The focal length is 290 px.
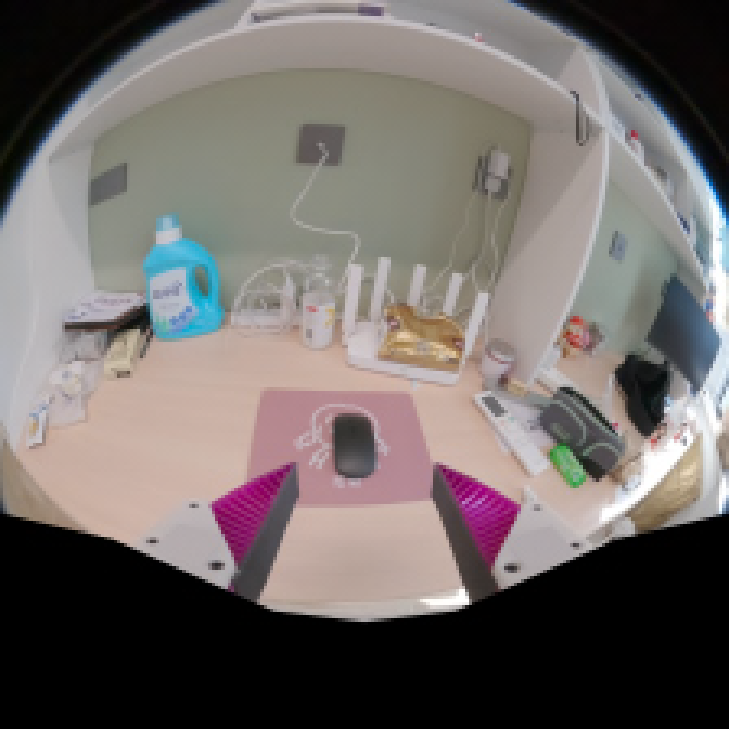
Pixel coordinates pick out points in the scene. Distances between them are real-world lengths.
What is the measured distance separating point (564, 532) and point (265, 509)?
0.395ft

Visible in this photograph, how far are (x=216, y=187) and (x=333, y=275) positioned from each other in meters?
0.348

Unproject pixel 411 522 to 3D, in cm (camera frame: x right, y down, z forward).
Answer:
(5.9, 20.2, 31.9)

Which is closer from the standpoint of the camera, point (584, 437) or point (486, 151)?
point (584, 437)

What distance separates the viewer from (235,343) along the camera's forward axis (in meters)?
0.561

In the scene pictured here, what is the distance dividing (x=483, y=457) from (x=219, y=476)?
15.57 inches

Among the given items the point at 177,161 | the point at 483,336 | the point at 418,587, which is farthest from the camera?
the point at 483,336

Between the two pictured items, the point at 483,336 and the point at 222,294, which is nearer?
the point at 222,294

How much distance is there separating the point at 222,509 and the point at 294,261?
0.583 m

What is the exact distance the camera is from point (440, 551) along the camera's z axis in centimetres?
28.7

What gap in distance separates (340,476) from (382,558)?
125 mm

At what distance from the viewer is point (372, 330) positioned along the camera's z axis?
1.976 ft

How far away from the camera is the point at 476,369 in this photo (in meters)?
0.604

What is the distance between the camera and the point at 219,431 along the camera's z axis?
385 millimetres

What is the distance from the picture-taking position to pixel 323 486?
1.129 ft

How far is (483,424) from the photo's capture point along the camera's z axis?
0.470 m

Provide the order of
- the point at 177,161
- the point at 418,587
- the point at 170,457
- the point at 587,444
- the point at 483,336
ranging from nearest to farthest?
the point at 418,587 → the point at 170,457 → the point at 587,444 → the point at 177,161 → the point at 483,336

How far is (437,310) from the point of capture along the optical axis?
0.671 metres

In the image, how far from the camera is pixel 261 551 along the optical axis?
0.268 feet

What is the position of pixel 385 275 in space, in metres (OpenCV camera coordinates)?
(0.042, -0.180, 0.560)

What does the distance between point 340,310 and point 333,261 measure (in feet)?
0.382

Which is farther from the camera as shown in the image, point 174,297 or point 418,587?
point 174,297

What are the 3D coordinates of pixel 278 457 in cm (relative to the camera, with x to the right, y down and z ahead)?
(-12.1, 13.0, 36.9)
